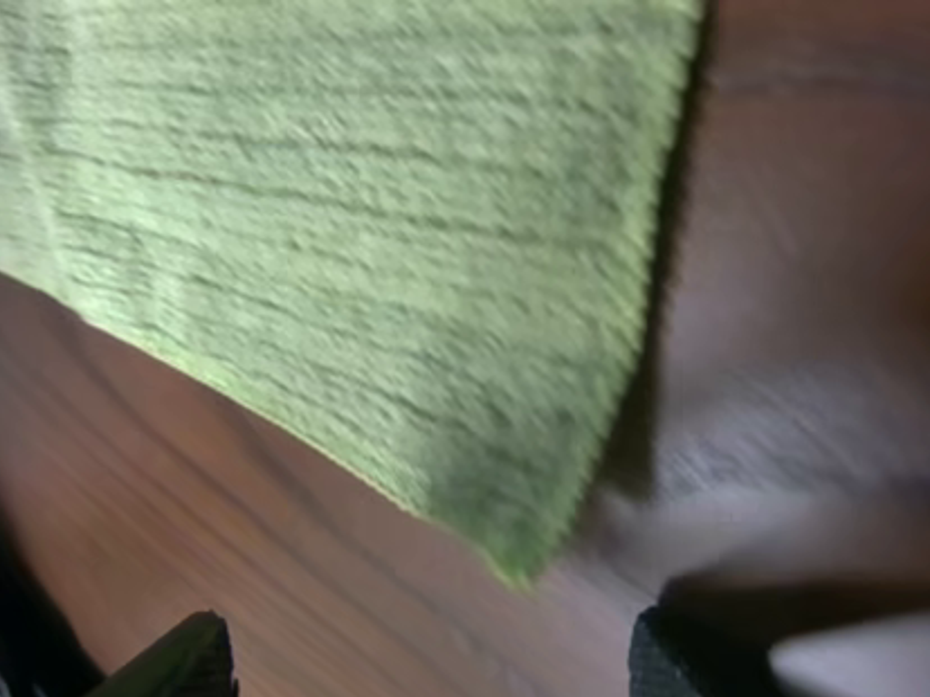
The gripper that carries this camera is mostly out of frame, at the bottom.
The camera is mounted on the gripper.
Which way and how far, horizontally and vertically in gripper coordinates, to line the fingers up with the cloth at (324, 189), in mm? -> The gripper should go 16 millimeters left and 54 millimeters up.
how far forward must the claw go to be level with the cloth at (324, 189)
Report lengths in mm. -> Close to 46 millimeters.
